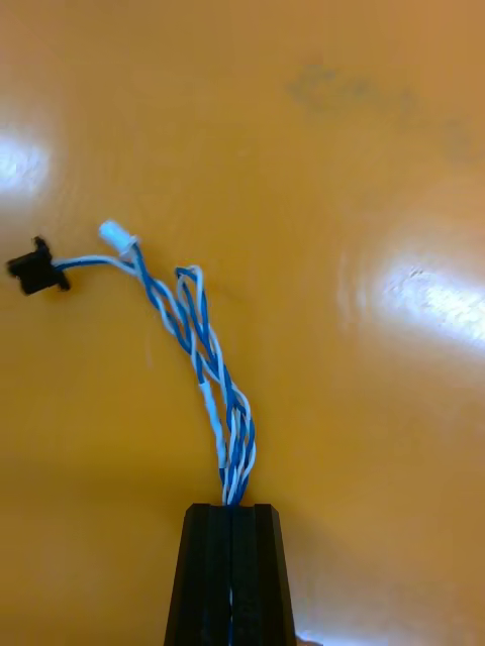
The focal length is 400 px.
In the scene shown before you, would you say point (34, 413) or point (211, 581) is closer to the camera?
point (211, 581)

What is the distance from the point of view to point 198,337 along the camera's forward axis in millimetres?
102

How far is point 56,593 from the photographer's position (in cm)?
10.6

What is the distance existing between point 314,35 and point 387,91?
0.023 m

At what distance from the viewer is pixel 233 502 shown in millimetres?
103

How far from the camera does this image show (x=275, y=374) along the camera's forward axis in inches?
4.09

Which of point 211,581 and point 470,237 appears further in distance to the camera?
point 470,237

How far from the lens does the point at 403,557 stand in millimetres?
109

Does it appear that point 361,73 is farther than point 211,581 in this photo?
Yes

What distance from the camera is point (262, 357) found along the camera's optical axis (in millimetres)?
104

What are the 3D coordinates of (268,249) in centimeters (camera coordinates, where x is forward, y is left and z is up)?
(10.2, -0.9, 1.9)

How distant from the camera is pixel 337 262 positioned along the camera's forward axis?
10.3cm

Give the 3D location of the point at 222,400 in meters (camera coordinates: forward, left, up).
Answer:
(0.103, 0.003, -0.020)

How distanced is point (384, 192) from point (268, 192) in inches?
1.18

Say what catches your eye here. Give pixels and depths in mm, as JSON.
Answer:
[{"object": "white plug", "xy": [120, 237], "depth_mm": 99}, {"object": "black plug", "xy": [35, 270], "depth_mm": 96}]

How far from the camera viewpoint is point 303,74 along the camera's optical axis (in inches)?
3.91

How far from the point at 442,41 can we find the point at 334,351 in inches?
3.27

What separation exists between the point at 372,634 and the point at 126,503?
7.8cm
